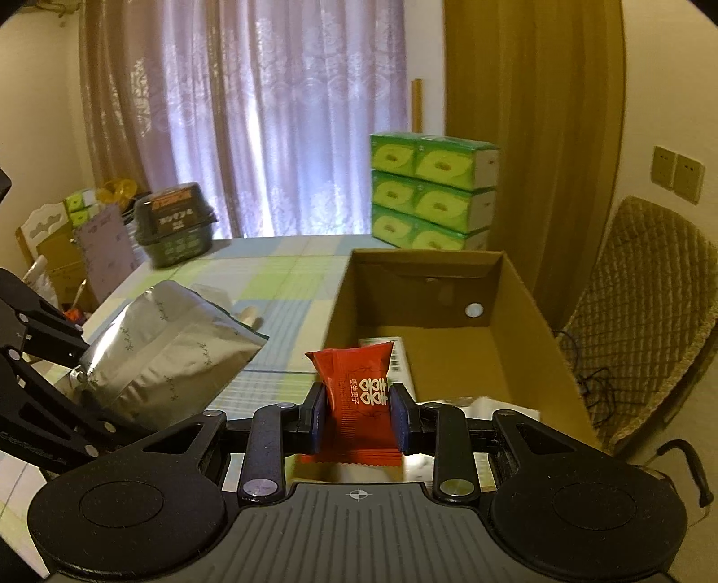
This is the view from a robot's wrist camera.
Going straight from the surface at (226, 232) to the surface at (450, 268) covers 142.9 cm.
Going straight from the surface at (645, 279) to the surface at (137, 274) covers 114.8 cm.
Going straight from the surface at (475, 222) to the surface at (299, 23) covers 127.3 cm.
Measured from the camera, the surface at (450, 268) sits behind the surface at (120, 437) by 30.0 cm.
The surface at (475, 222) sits 56.3 cm from the camera.
